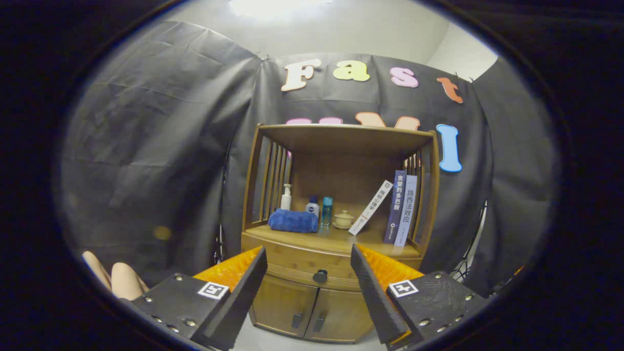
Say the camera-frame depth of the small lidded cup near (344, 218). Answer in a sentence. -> The depth of the small lidded cup near (344, 218) is 633 millimeters.
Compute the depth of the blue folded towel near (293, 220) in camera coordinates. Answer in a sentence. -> By my estimate, the blue folded towel near (293, 220) is 541 millimeters from the camera.
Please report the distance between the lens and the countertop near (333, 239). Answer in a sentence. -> The countertop near (333, 239) sits 504 millimeters from the camera.
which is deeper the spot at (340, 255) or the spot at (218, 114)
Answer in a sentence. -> Of the spot at (340, 255) and the spot at (218, 114), the more distant from the viewpoint is the spot at (218, 114).
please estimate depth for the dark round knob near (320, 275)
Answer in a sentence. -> The depth of the dark round knob near (320, 275) is 375 millimeters.
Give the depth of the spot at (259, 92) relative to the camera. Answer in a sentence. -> The spot at (259, 92) has a depth from the camera of 967 millimeters.
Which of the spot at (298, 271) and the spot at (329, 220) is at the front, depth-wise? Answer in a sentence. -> Of the spot at (298, 271) and the spot at (329, 220), the lower depth value goes to the spot at (298, 271).
